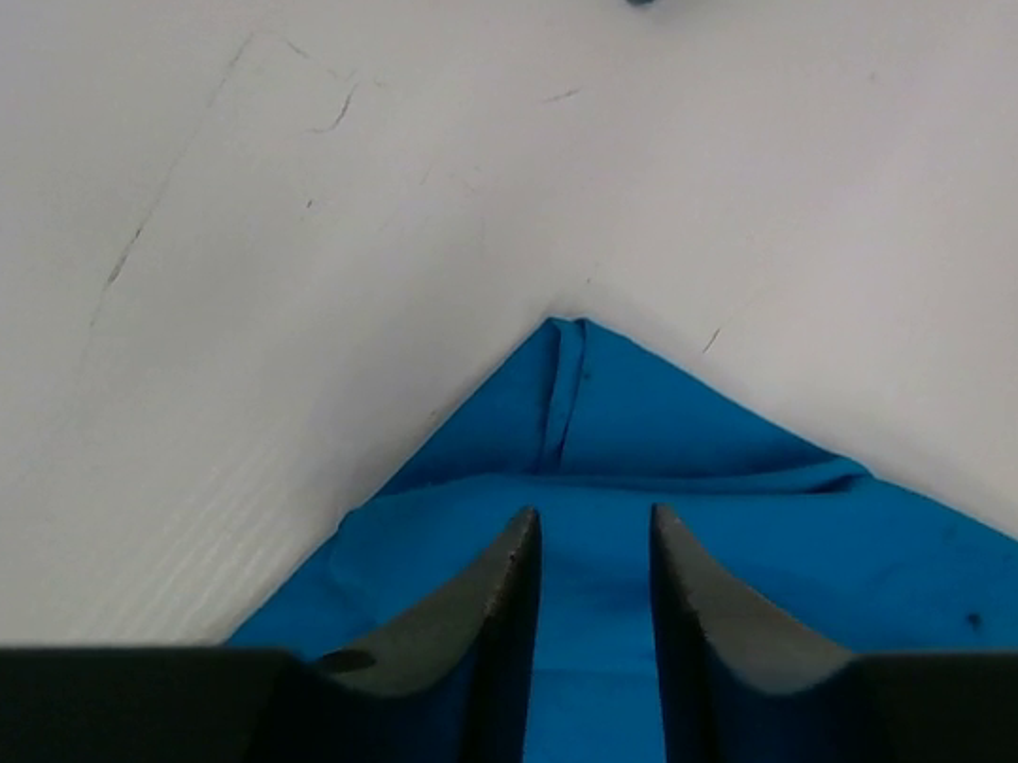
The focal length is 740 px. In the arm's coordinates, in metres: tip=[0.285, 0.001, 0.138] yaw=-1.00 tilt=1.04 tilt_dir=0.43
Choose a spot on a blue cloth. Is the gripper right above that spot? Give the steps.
Blue cloth: at (588, 431)
Spot straight below the gripper: (512, 529)
Gap right in the image ≈ 0.026 m
Gap up in the image ≈ 0.035 m
Image right, in the arm's axes = (cos(yaw), sin(yaw)) = (cos(-1.00), sin(-1.00)) = (0.540, -0.841)
Image up, in the arm's axes = (-sin(yaw), cos(yaw)) = (0.841, 0.540)
Move = gap right × image right + gap up × image up = 0.026 × (0.540, -0.841) + 0.035 × (0.841, 0.540) = (0.043, -0.003) m
Target = tip + move = (0.285, 0.001) + (0.043, -0.003) = (0.328, -0.002) m
Length of the move = √(0.043² + (-0.003)²) = 0.043 m
Lined up (within 0.02 m)? 0.043 ≥ 0.02, so no
